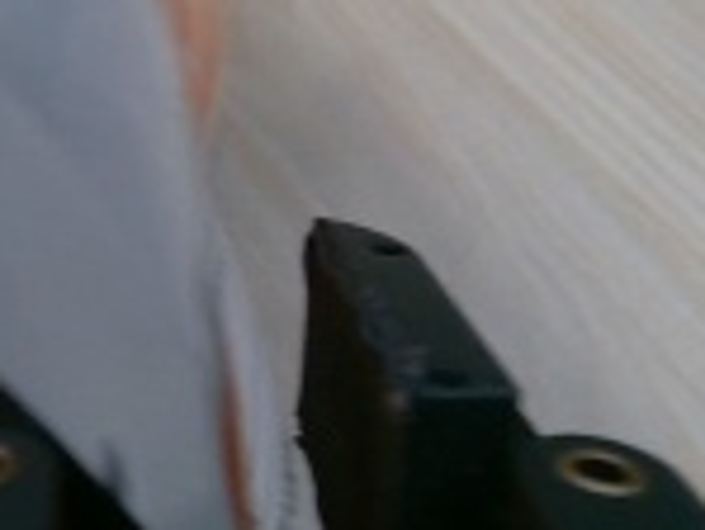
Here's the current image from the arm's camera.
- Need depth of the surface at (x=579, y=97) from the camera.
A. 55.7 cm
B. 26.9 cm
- B
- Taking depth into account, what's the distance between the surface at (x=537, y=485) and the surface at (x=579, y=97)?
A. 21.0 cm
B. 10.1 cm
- A
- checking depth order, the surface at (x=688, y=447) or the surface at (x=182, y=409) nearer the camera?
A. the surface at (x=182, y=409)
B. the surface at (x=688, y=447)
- A
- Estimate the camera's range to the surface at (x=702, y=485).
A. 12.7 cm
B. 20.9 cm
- B
